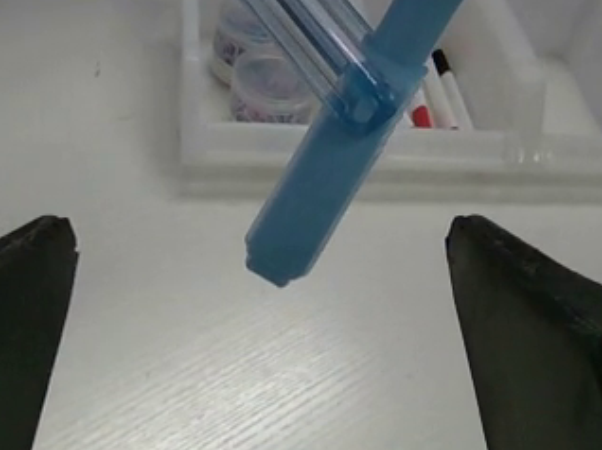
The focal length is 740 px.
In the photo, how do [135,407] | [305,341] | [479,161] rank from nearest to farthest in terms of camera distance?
[135,407], [305,341], [479,161]

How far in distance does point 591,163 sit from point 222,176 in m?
0.263

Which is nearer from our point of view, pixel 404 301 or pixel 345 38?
pixel 345 38

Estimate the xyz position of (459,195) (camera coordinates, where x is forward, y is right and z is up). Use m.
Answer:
(0.527, 0.112, 0.022)

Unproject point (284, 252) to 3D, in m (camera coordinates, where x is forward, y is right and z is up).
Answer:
(0.133, -0.003, -0.005)

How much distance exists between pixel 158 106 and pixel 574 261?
309 millimetres

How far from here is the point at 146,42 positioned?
0.569 metres

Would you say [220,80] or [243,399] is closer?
[243,399]

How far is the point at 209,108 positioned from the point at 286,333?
0.546 ft

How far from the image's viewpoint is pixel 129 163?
490 millimetres

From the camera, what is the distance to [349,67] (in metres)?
0.119

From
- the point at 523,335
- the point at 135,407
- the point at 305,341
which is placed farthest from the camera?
the point at 305,341

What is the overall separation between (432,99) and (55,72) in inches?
11.23

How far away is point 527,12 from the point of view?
0.604 m

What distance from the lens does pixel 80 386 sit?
0.392 metres

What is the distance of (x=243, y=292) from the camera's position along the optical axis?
0.446 metres

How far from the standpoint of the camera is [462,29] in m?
0.588

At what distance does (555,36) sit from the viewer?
2.071 feet

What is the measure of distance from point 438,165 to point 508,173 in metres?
0.065

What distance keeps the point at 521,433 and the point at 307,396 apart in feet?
1.028

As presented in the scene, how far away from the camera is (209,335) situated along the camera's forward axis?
425 millimetres

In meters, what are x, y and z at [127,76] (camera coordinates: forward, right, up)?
(0.540, -0.129, 0.111)

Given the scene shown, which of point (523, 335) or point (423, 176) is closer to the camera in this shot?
point (523, 335)
